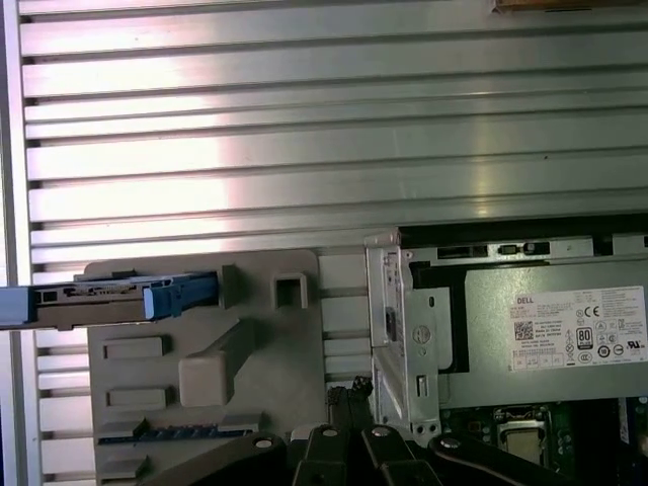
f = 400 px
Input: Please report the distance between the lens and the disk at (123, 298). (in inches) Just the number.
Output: 8.8
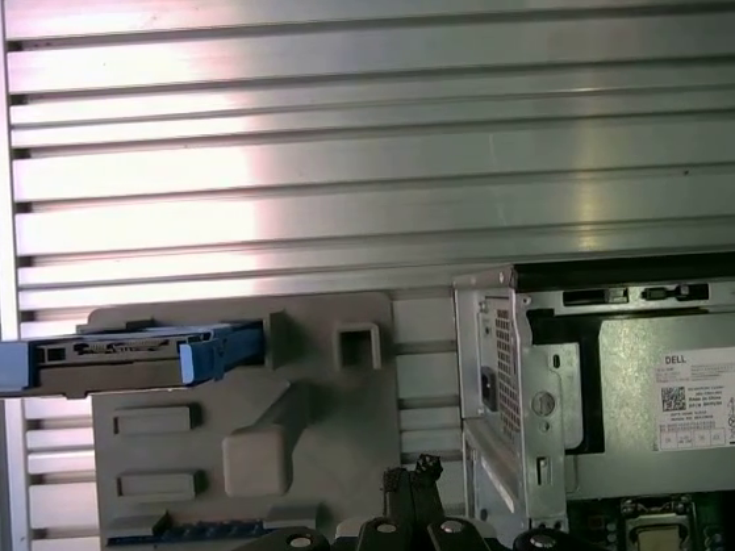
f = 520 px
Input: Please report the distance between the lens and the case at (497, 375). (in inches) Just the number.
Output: 12.2
